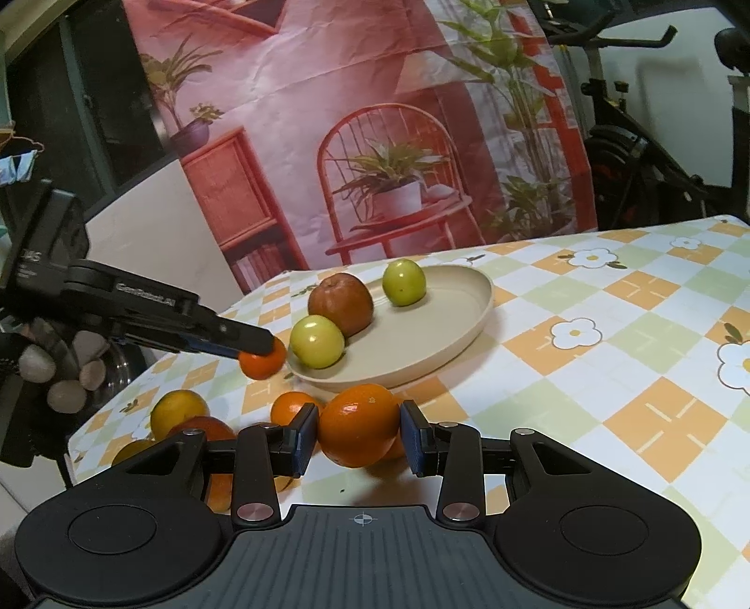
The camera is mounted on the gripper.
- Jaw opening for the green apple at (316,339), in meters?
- Just about 0.043 m.
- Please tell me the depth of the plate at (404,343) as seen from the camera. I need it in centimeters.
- Approximately 29.9 cm.
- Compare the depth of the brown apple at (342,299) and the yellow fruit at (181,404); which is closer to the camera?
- The yellow fruit.
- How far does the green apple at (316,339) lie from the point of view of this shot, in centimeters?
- Roughly 29.4 cm.
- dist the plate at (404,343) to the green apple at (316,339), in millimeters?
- 75 mm
